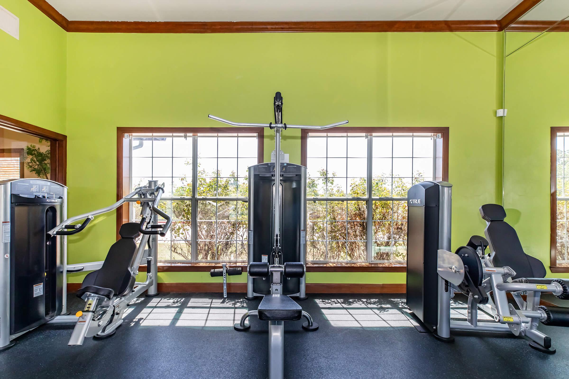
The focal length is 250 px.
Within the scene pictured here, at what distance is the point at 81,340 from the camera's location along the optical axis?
81.3 inches

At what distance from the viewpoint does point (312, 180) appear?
12.2ft

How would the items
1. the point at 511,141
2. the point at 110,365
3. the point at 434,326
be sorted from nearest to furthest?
the point at 110,365 → the point at 434,326 → the point at 511,141

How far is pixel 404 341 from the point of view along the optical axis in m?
2.45

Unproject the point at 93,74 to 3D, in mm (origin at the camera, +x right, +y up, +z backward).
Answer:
(-2729, 1643, -3572)

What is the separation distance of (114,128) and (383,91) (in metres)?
3.91

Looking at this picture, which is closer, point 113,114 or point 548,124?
point 548,124

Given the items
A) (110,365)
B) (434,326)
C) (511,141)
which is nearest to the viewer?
(110,365)

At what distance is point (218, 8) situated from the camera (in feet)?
10.9

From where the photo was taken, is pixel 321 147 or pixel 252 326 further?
pixel 321 147

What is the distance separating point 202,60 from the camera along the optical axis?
3.59 metres

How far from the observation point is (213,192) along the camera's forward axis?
3721 mm

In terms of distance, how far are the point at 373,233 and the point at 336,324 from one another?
1490 mm

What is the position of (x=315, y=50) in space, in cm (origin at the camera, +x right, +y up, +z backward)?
(44, 200, -358)

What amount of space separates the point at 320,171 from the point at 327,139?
1.60 ft

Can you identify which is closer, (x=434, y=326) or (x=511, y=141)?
(x=434, y=326)

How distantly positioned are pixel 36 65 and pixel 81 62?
552 millimetres

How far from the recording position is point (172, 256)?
3.74m

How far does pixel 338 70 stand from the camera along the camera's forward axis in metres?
3.59

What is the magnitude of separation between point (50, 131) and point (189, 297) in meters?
2.87

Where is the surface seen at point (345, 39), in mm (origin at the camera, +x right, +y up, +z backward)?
(880, 2149, -3584)

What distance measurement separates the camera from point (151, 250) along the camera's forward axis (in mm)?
3234

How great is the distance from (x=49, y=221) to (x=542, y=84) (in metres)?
5.92
